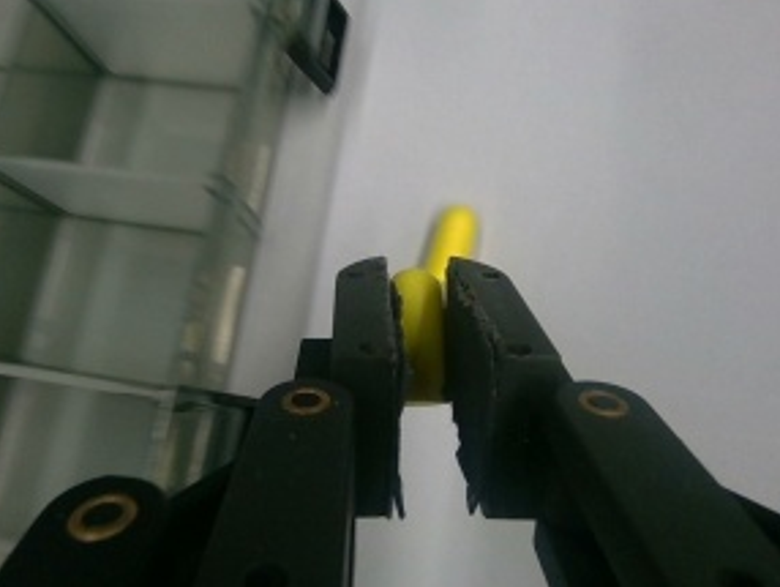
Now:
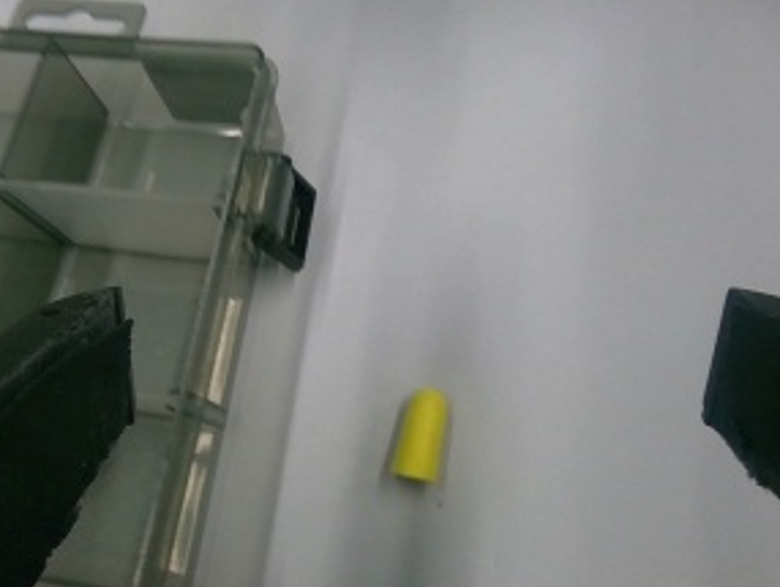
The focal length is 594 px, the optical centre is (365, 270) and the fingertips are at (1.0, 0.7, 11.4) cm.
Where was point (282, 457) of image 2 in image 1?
[314, 272]
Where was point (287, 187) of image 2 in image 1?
[322, 2]
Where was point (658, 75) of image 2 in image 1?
out of view
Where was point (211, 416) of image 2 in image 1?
[248, 217]
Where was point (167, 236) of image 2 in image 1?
[203, 56]
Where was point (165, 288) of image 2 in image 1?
[197, 128]
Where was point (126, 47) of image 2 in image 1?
out of view
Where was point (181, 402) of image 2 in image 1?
[221, 187]
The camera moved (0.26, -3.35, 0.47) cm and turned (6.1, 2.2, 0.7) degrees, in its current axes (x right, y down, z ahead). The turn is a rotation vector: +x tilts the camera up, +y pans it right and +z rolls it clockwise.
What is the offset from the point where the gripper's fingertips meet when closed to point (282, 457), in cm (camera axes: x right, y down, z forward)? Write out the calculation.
In image 1: (314, 272)
Lens distortion: small
Without the rotation = (314, 272) rotated by (-6.1, -2.2, -0.7) degrees = (291, 336)
Shift in y = 336 - 457 = -121 px
Pixels from centre = 336 - 270 = 66 px
Depth = (focal length * move down - pixels from centre * move ahead) / shift = (594 * (-3.35) - 66 * 0.47) / (-121) = (-1989.9 - 31.02) / (-121) = -2020.92 / (-121) = 16.7 cm
Right of the camera = (x - centre x) * depth / focal length = (282 - 365) * 16.7 / 594 = -2.3 cm
Down from the camera = (y - centre y) * depth / focal length = (457 - 270) * 16.7 / 594 = 5.3 cm
Offset = (right, down, depth) - fingertips = (-2.3, 5.3, 16.7) - (1.0, 0.7, 11.4) = (-3.3, 4.6, 5.3) cm
Between the fingers? no
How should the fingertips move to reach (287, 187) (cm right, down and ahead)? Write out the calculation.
In image 1: (322, 2)
Lens distortion: small
Without the rotation = (322, 2) rotated by (-6.1, -2.2, -0.7) degrees = (298, 75)
Shift in y = 75 - 187 = -112 px
Pixels from centre = 75 - 270 = -195 px
Depth = (focal length * move down - pixels from centre * move ahead) / shift = (594 * (-3.35) - (-195) * 0.47) / (-112) = (-1989.9 - (-91.65)) / (-112) = -1898.25 / (-112) = 16.9 cm
Right of the camera = (x - centre x) * depth / focal length = (287 - 365) * 16.9 / 594 = -2.2 cm
Down from the camera = (y - centre y) * depth / focal length = (187 - 270) * 16.9 / 594 = -2.4 cm
Offset = (right, down, depth) - fingertips = (-2.2, -2.4, 16.9) - (1.0, 0.7, 11.4) = (-3.2, -3.1, 5.5) cm
Between the fingers? no
